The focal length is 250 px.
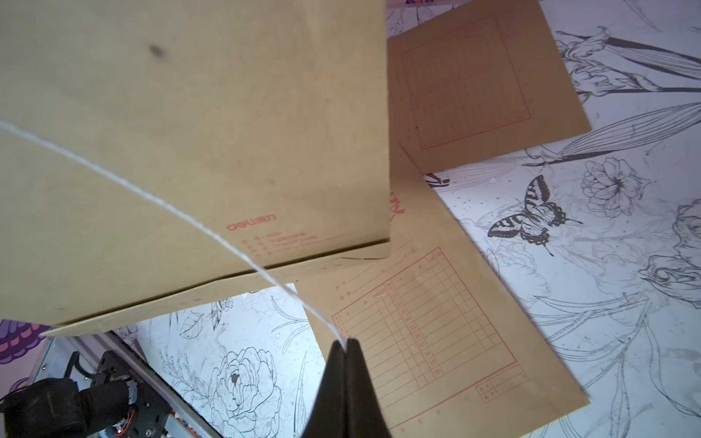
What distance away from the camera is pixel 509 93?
329 mm

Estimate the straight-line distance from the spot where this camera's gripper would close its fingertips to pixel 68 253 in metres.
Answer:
0.122

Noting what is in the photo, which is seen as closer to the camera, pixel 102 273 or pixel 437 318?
pixel 102 273

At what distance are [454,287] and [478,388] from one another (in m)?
0.101

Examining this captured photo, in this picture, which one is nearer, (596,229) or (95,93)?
(95,93)

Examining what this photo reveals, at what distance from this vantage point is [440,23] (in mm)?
389

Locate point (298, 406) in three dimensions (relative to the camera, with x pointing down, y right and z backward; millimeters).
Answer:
(244, -62, -336)

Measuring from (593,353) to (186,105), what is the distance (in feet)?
1.241

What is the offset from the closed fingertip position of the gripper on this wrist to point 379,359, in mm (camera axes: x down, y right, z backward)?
(122, 44, -219)

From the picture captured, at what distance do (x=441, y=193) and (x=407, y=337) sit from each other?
0.588 ft

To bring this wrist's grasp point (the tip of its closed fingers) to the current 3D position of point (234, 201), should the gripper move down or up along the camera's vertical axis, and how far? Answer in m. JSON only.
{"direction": "up", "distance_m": 0.055}

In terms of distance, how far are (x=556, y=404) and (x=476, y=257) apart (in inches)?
5.87

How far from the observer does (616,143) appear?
0.279 metres

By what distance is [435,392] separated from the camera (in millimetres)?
285

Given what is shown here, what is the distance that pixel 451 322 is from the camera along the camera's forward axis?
11.67 inches

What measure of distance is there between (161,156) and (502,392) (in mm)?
353

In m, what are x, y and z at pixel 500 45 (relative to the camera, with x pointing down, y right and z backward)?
(-0.222, 0.220, -0.347)

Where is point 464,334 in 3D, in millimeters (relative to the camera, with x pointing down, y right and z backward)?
(131, 141, -288)

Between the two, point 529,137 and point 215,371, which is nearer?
point 529,137

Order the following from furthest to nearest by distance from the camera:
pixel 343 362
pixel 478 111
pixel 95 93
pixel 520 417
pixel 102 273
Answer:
pixel 478 111 → pixel 520 417 → pixel 102 273 → pixel 343 362 → pixel 95 93

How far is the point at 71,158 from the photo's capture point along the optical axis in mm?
68

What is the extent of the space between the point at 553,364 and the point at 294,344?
1.014 ft

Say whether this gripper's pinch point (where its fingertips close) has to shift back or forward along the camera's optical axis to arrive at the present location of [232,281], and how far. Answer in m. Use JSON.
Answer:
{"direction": "forward", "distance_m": 0.071}

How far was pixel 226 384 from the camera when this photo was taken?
38.2 centimetres

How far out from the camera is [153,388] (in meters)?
0.428

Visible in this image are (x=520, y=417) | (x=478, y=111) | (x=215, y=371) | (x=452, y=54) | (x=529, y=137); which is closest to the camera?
(x=520, y=417)

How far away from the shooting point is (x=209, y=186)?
0.086 metres
